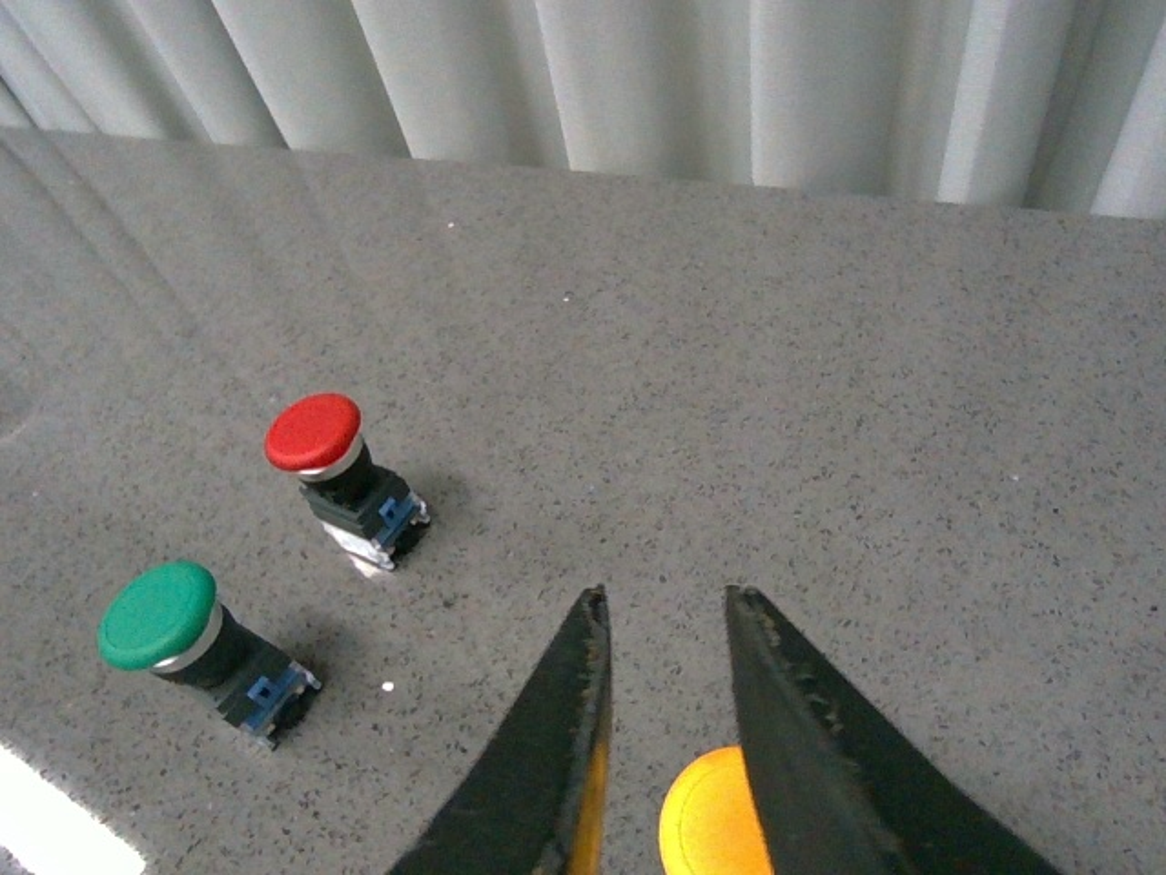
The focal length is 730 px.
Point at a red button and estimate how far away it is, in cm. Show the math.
Position in the image: (310, 436)
Endpoints: (279, 468), (348, 398)
Size in the image = sqrt((348 - 279)**2 + (468 - 398)**2) = 98 px
True size ~ 3.8 cm
Depth = focal length * true size / size in the image = 730 * 3.8 / 98 = 28.3 cm
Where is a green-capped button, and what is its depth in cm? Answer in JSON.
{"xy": [155, 618], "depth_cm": 23.2}
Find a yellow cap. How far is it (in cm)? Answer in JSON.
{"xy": [711, 828], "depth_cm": 16.3}
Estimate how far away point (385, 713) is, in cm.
28.1
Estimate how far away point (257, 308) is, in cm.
49.5
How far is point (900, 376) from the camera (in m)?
0.348
